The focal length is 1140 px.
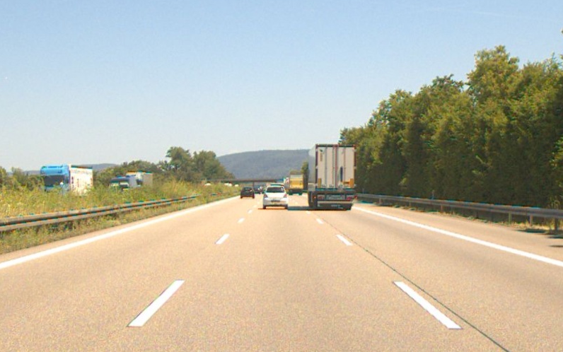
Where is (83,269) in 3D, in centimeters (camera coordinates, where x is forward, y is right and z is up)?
(2087, -359, -163)

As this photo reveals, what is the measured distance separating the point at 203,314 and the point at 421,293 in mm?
3879

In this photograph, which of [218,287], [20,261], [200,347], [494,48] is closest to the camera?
[200,347]

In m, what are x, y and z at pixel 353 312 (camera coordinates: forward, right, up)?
(13.99, 0.89, -1.59)

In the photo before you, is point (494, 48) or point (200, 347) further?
point (494, 48)

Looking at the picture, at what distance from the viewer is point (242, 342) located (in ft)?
37.0

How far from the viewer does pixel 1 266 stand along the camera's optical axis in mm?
21721

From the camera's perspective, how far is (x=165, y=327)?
12398mm

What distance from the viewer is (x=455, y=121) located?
75.4 m

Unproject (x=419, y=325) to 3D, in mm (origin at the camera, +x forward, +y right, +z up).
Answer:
(12560, 1527, -1575)

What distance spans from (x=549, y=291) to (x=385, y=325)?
5.12 metres

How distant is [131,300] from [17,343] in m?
4.23

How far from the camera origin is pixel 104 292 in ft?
54.2

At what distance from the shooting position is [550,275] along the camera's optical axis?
1994 cm

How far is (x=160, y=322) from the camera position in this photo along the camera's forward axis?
12719 millimetres

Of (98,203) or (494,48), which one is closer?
(98,203)

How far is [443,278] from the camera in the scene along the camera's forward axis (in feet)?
63.4

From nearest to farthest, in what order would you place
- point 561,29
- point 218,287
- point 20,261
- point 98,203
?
point 218,287, point 20,261, point 98,203, point 561,29

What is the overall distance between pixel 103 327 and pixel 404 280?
7244 millimetres

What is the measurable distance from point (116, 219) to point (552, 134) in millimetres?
19376

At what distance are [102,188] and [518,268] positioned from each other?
90.3 feet

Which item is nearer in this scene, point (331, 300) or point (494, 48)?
point (331, 300)

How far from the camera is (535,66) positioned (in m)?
61.3
